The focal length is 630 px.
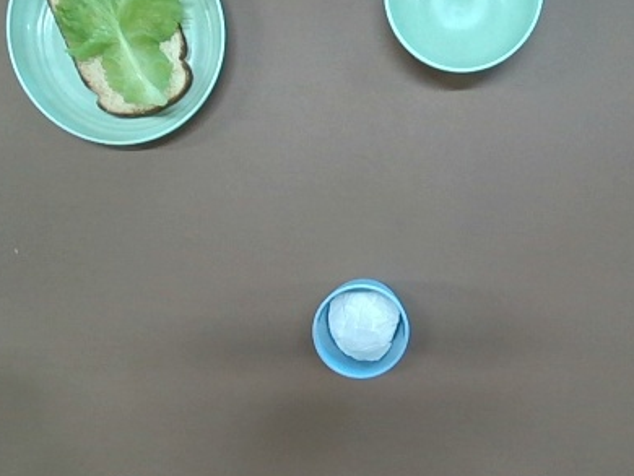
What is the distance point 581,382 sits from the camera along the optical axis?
23.51 inches

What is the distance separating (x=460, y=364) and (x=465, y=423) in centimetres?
6.0

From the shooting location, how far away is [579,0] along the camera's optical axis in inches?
22.34

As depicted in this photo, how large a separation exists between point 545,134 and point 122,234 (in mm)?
417

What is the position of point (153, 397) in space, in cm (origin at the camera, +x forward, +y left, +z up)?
(64.2, 16.2, -16.0)

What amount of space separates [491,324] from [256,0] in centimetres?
38.0

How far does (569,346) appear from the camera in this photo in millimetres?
595

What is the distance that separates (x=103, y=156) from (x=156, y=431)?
277 millimetres

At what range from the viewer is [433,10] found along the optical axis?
0.57m

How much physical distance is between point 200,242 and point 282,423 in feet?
0.65

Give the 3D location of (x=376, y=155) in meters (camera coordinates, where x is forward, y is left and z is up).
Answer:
(0.599, -0.057, 0.078)

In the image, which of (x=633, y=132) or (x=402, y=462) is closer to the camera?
(x=633, y=132)

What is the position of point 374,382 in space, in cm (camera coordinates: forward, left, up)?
(61.8, -5.8, -14.4)

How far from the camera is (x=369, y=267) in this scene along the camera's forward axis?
60.9cm

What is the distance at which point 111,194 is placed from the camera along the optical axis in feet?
2.06

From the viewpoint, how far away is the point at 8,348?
0.65 metres

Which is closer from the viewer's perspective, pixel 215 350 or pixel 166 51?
pixel 166 51

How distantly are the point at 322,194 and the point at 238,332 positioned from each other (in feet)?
0.52

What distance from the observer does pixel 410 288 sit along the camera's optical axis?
0.61 metres

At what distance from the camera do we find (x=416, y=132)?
593mm
